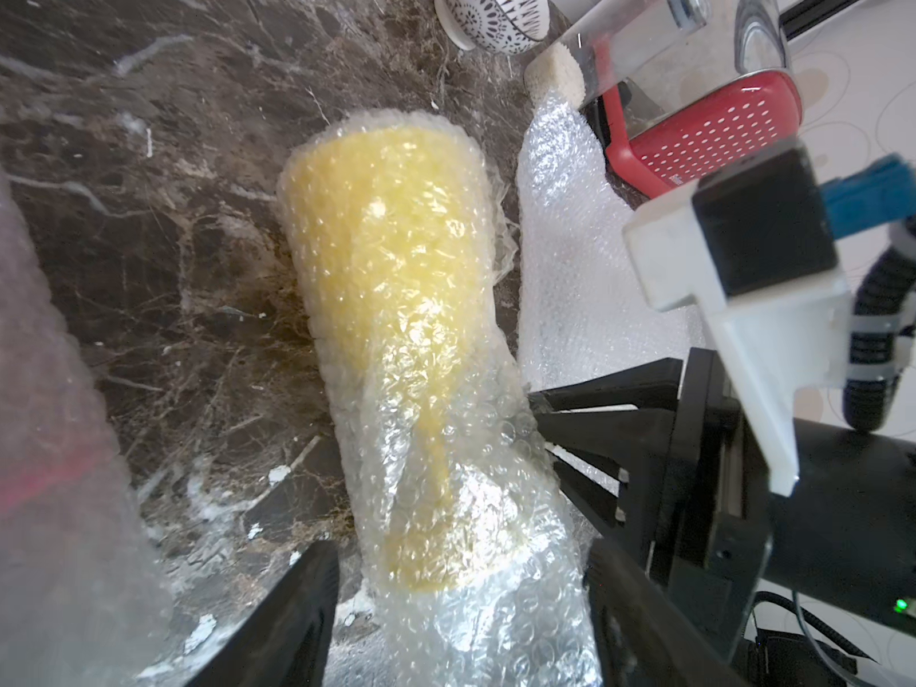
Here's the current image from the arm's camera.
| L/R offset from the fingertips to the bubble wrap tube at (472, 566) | right 0.4 cm |
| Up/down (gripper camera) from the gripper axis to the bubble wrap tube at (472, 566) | down |
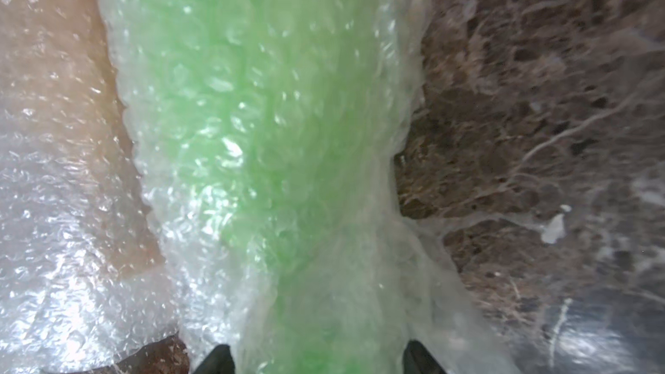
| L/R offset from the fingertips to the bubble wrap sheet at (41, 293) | left 14.5 cm |
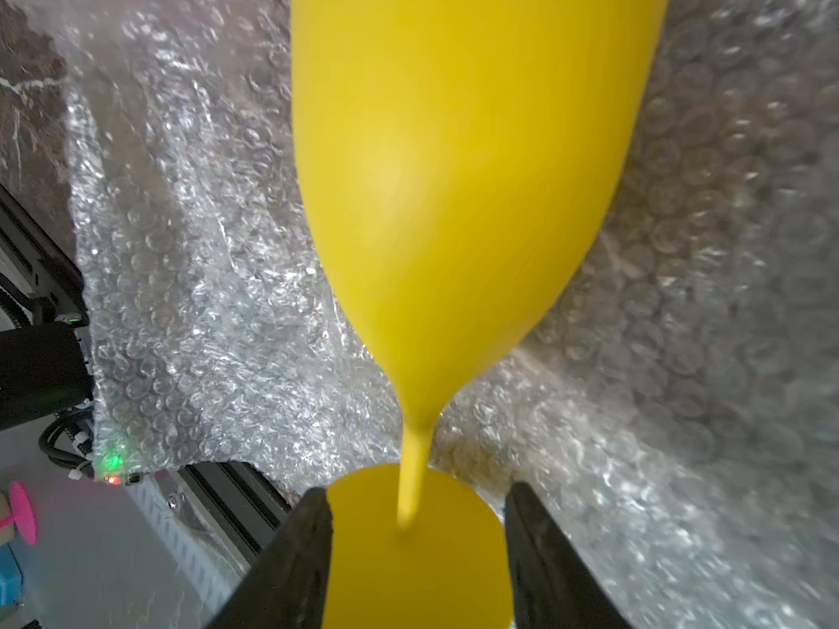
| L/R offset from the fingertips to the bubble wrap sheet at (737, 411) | right 9.1 cm |
